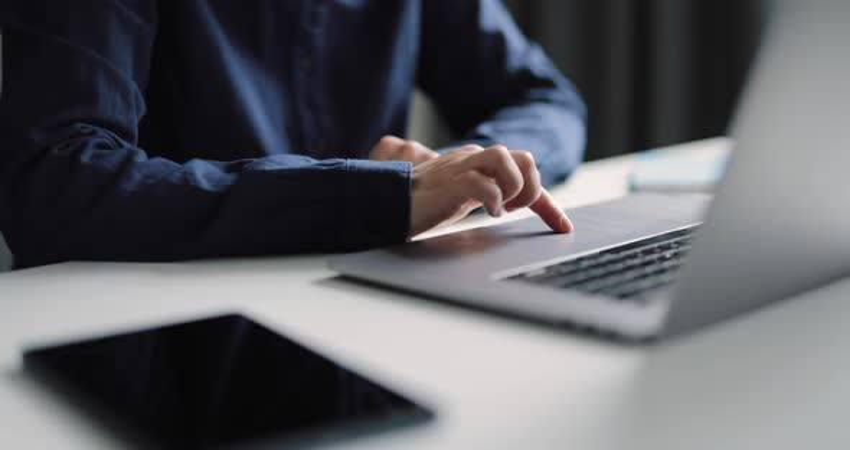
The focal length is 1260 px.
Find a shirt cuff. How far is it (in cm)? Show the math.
Location: (376, 204)
Endpoints: (363, 248), (385, 162)
Apparent span = √((385 - 363)² + (248 - 162)²) = 89 px
True span ≈ 8.4 cm
Depth = focal length · true span / apparent span = 1260 · 8.4 / 89 = 118.9 cm
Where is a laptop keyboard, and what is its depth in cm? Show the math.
Location: (620, 267)
Endpoints: (509, 279), (686, 254)
Apparent span = √((686 - 509)² + (279 - 254)²) = 179 px
True span ≈ 14.2 cm
Depth = focal length · true span / apparent span = 1260 · 14.2 / 179 = 100.0 cm
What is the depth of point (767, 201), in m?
0.867
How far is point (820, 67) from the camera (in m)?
0.848
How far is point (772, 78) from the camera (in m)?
0.824
